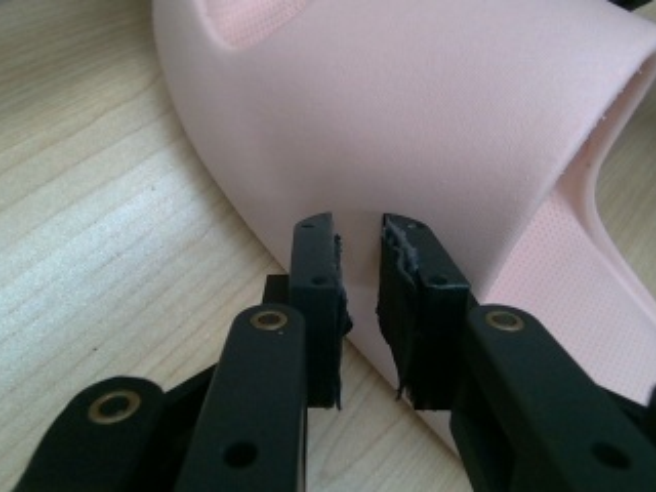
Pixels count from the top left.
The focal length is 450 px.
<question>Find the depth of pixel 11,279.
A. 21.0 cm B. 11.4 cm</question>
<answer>B</answer>
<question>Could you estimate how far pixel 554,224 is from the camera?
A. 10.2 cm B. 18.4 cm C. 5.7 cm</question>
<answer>B</answer>
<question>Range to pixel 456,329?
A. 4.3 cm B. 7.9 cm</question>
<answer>B</answer>
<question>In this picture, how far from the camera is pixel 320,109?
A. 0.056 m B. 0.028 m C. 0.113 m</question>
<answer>C</answer>
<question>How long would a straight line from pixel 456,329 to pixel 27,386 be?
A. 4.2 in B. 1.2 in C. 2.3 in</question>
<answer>A</answer>
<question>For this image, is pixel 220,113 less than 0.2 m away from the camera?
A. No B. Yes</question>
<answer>B</answer>
